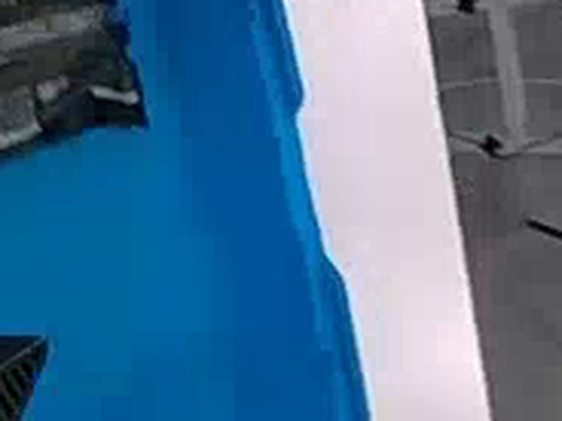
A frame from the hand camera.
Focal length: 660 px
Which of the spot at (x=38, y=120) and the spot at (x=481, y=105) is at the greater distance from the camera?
the spot at (x=481, y=105)
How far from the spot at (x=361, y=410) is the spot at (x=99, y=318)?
14.1 centimetres
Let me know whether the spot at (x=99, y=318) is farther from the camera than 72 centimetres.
no
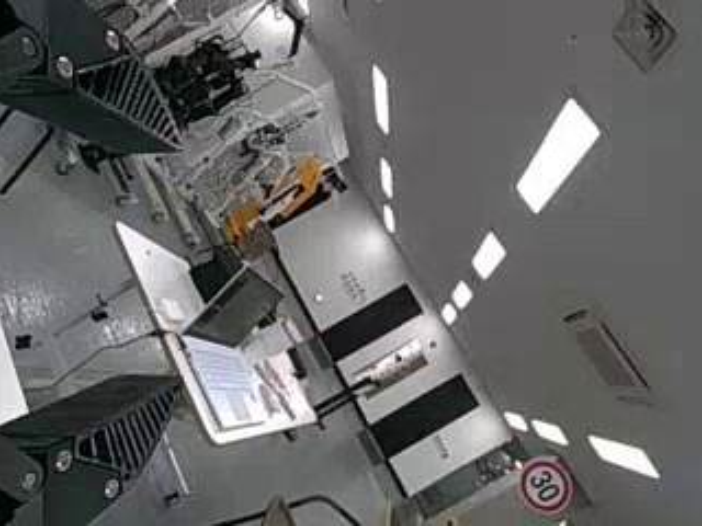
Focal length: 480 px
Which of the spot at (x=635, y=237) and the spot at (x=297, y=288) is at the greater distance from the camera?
the spot at (x=297, y=288)
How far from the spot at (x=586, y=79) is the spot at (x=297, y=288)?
668.1 centimetres
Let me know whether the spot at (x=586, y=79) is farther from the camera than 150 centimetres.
yes
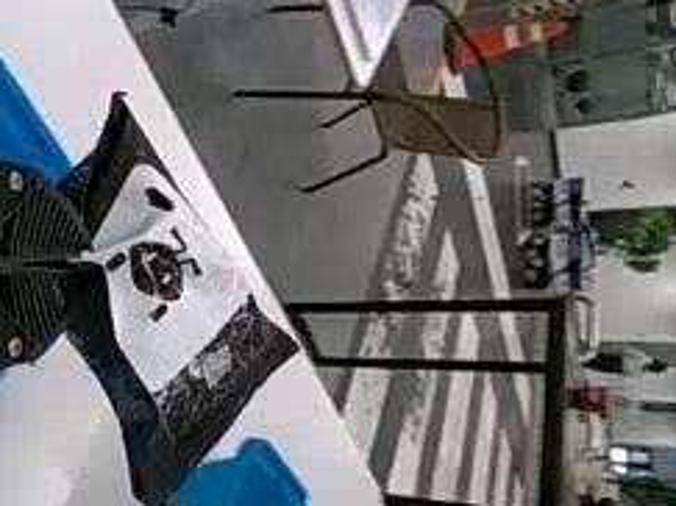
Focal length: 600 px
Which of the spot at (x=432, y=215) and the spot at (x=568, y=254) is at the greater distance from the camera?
the spot at (x=568, y=254)
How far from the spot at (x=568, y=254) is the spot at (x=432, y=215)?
449.6 centimetres
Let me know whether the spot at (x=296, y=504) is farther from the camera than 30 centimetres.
yes
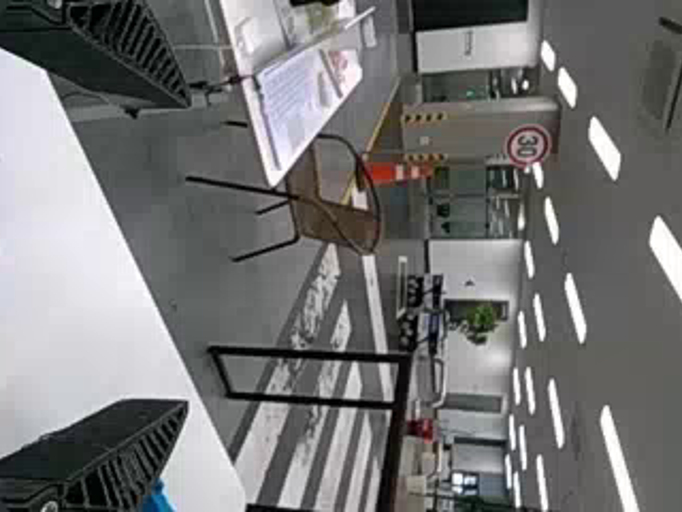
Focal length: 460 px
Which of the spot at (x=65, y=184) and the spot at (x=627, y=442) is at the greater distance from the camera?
the spot at (x=627, y=442)
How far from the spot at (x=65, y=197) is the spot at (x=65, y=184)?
1.4 centimetres
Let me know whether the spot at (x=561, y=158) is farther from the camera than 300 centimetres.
yes
